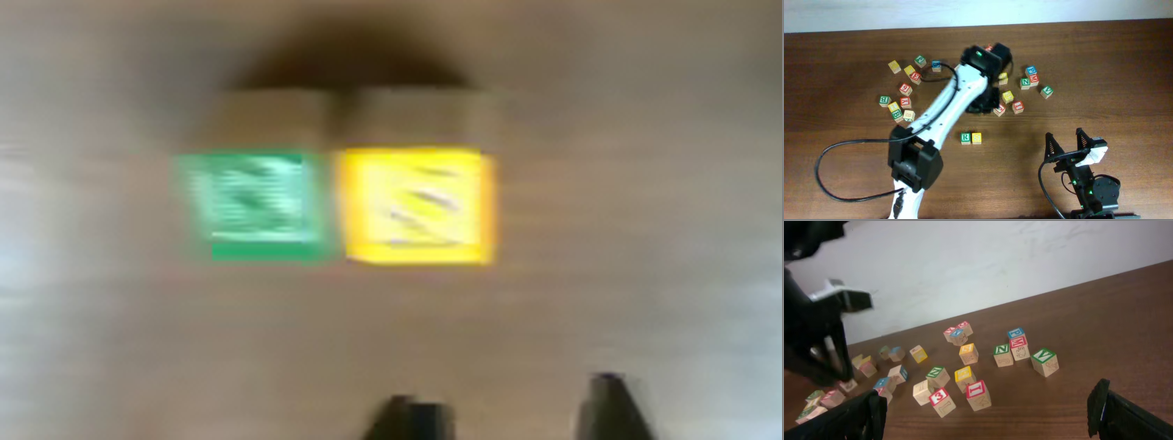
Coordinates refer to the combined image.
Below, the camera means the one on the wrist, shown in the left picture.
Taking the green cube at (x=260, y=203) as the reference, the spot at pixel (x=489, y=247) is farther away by 1.5 in.
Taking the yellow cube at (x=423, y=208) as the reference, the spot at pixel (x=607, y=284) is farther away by 1.9 in.
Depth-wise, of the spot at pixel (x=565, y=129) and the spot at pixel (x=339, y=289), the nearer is the spot at pixel (x=565, y=129).
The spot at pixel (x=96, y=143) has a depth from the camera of 9.6 in.
